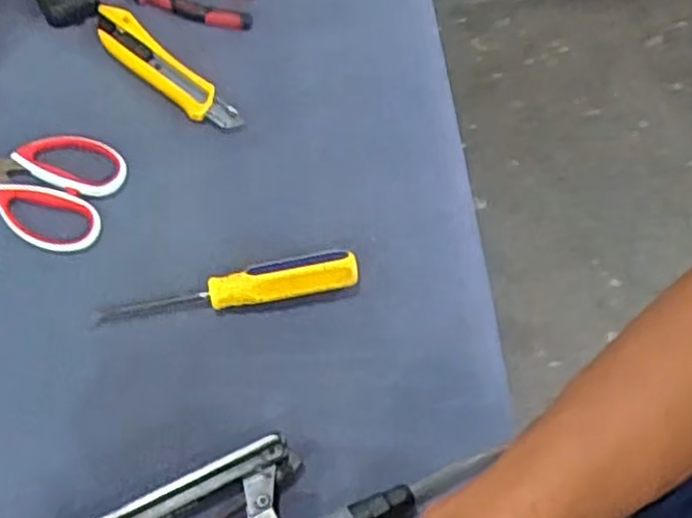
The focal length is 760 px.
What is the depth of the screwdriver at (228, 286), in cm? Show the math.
Opposite edges: (97, 317), (359, 266)
Real size across the line of sight ≈ 20.1 cm
Size in the image = √((359 − 97)² + (317 − 266)²) = 267 px
Distance = focal length × real size / size in the image = 760 × 20.1 / 267 = 57.2 cm
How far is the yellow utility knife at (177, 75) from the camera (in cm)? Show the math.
Opposite edges: (98, 6), (237, 127)
Real size across the line of sight ≈ 16.1 cm
Size in the image = √((237 − 98)² + (127 − 6)²) = 184 px
Distance = focal length × real size / size in the image = 760 × 16.1 / 184 = 66.5 cm
